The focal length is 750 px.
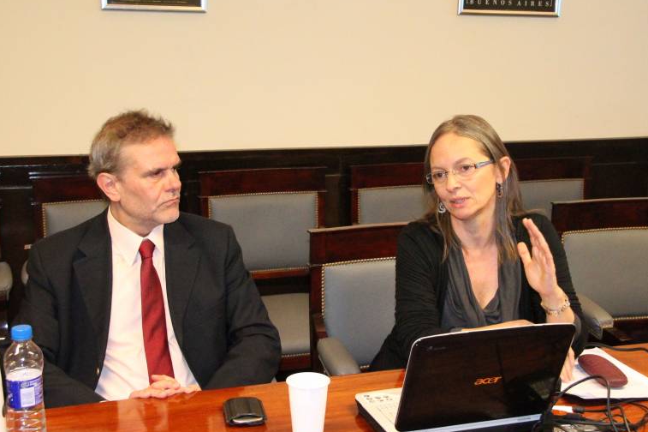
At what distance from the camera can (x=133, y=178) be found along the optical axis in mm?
2184

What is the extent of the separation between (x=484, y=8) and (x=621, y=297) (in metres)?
1.93

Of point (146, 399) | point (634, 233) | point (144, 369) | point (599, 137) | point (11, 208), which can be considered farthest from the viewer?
point (599, 137)

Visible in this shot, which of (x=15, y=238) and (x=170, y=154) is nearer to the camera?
(x=170, y=154)

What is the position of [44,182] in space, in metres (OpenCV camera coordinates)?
(-1.26, -0.15, 3.39)

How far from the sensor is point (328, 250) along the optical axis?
252cm

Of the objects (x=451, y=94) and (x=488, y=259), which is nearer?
(x=488, y=259)

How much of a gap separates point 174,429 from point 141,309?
68cm

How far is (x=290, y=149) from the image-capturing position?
4.12m

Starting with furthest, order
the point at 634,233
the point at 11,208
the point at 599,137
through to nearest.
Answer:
the point at 599,137, the point at 11,208, the point at 634,233

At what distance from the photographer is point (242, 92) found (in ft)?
13.1

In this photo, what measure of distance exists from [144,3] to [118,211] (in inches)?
72.3

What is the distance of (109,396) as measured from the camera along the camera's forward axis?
2164 millimetres

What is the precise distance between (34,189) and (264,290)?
4.21 ft

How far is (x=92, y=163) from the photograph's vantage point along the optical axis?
2269 mm

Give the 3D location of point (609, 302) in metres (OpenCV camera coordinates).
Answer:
(1.18, 0.35, 3.09)

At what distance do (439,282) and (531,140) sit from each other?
8.12 ft

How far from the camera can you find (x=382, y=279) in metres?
2.60

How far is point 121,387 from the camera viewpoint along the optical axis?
2.17 m

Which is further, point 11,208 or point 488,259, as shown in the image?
point 11,208

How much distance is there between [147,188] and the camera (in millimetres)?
2172

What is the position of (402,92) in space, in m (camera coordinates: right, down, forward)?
(0.45, -0.70, 4.25)

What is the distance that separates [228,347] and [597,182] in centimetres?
309
